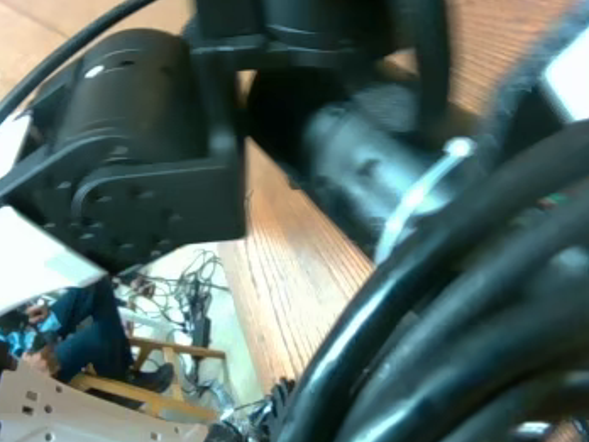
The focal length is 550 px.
How much is the distance from the spot at (44, 17) to the spot at (395, 231)?
a) 341 mm
b) 736 mm
=> b
How much extra depth does the spot at (44, 17) have over the spot at (471, 178)?
a) 345 mm
b) 201 mm
c) 592 mm
=> c
Distance between the spot at (41, 407) and the spot at (193, 302) please
a) 2734 mm
b) 1844 mm
=> a
Report the depth value at the spot at (41, 407).
a) 371 mm
b) 201 mm
=> a
What is the range offset of the spot at (500, 38) behind the spot at (395, 231)?
a) 351 mm
b) 500 mm
c) 246 mm
d) 713 mm
=> b
Which is farther from the spot the photo was taken from, the spot at (193, 302) or the spot at (539, 75)?
a) the spot at (193, 302)
b) the spot at (539, 75)
=> a
